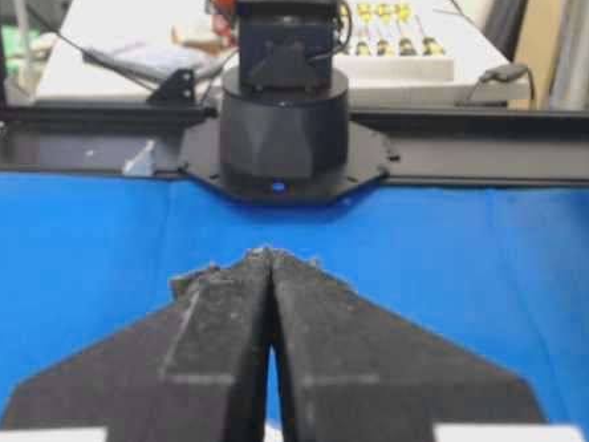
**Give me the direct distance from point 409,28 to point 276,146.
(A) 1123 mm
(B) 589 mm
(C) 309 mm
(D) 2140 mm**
B

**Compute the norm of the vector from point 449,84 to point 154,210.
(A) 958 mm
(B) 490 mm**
B

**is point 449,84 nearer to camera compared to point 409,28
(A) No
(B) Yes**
B

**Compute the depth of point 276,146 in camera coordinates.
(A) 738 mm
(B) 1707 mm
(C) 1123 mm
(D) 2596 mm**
A

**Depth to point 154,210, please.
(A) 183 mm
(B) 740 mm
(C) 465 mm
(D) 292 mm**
B

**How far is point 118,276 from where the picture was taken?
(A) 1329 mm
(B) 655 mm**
B

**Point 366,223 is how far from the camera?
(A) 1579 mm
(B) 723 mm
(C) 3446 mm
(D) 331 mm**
B

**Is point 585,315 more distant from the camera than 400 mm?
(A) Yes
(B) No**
A

